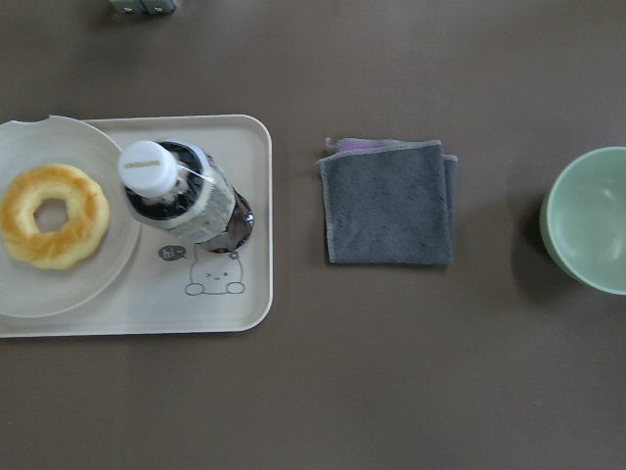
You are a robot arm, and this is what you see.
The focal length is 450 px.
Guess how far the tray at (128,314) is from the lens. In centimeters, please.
Around 45.3 cm.
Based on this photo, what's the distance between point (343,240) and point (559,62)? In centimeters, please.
Around 30.0 cm.
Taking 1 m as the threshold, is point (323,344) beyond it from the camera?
Nope.
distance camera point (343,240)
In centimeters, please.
Around 44.8 cm.
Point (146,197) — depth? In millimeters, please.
Around 274 mm.
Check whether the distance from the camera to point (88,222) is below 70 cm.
Yep.
